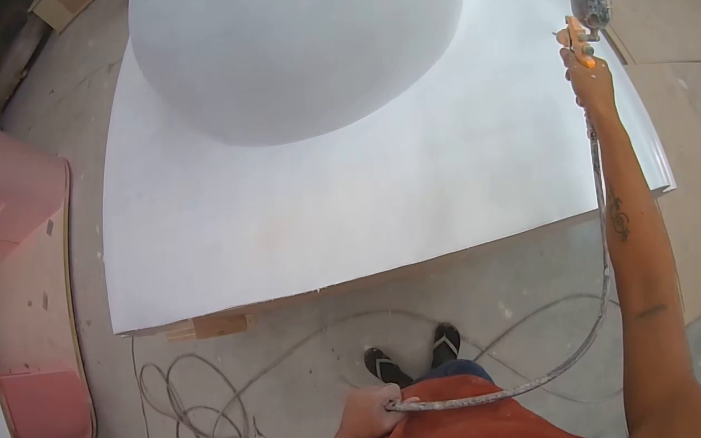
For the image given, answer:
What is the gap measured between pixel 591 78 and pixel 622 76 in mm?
488

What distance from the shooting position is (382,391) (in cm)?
47.4

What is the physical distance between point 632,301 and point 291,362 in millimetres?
1466

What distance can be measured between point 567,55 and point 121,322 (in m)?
1.20

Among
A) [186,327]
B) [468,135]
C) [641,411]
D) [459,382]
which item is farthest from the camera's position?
[186,327]

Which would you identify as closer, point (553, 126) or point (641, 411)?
point (641, 411)

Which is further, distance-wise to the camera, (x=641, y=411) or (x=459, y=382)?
(x=459, y=382)

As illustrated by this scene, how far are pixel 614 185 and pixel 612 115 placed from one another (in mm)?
103

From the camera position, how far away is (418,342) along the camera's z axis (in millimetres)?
1329

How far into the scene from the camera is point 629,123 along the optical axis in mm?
600

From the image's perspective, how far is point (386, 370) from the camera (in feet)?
4.39

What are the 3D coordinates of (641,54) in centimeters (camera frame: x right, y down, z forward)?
(168.1, -104.0, 129.3)

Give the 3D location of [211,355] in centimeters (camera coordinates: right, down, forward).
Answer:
(-73.6, 67.9, 155.0)

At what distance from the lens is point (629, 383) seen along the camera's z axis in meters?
0.22

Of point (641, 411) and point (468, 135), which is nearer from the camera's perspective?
point (641, 411)

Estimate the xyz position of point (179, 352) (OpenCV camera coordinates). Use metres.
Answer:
(-0.984, 0.719, 1.623)

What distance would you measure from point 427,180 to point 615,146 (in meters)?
0.35

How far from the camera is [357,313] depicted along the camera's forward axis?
141.8 cm

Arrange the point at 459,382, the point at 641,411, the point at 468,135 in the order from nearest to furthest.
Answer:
the point at 641,411
the point at 459,382
the point at 468,135

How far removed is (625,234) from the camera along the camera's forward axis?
0.31m

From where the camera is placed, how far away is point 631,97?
2.016 feet

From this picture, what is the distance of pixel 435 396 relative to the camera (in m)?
0.52

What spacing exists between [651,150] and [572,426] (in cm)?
127.6
